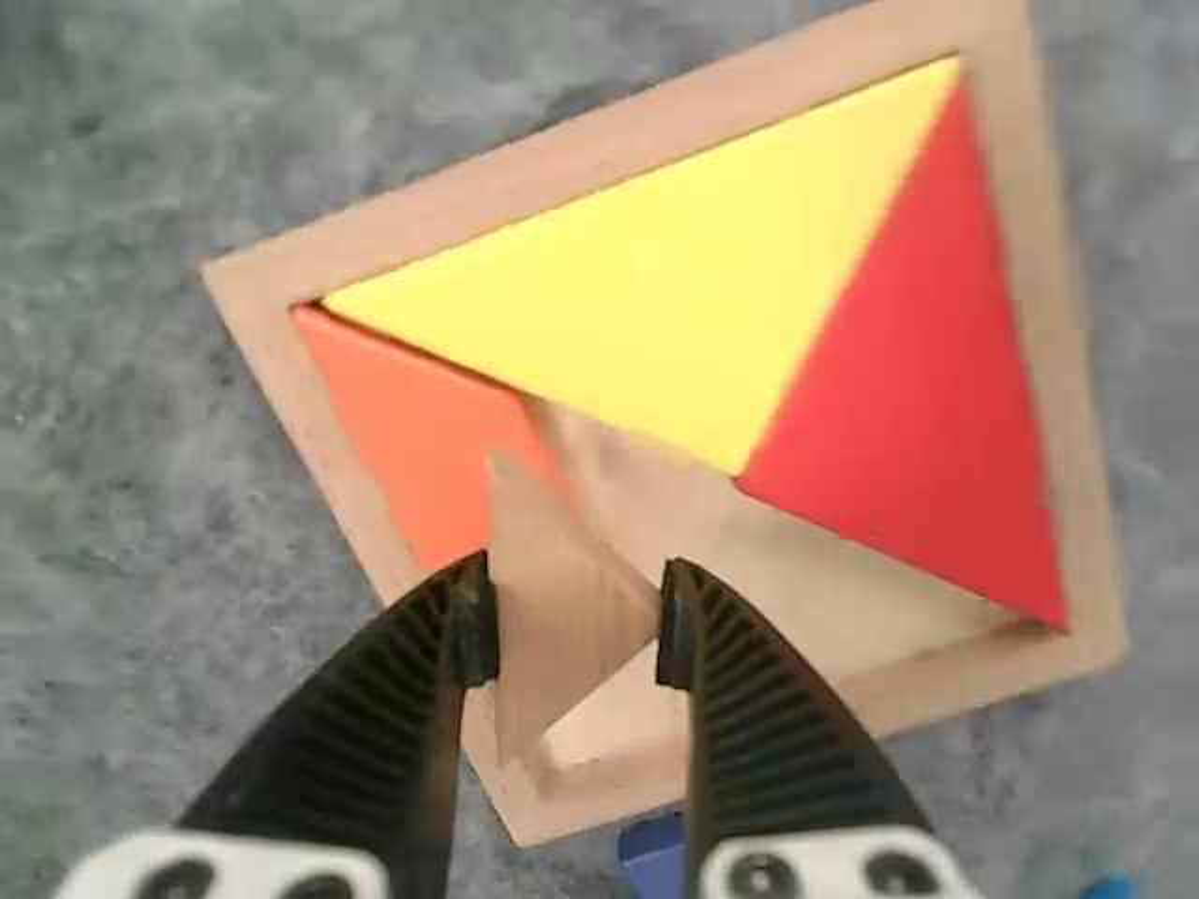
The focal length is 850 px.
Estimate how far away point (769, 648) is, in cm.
10.3
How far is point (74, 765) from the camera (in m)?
0.16
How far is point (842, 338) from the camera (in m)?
0.13
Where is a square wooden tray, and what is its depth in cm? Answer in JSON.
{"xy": [619, 141], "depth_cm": 11.9}
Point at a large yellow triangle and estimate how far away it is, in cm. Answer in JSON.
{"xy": [694, 281], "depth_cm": 12.7}
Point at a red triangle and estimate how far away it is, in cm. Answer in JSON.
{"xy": [918, 394], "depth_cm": 13.6}
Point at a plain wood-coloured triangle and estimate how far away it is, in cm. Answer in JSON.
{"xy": [553, 551], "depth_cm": 11.5}
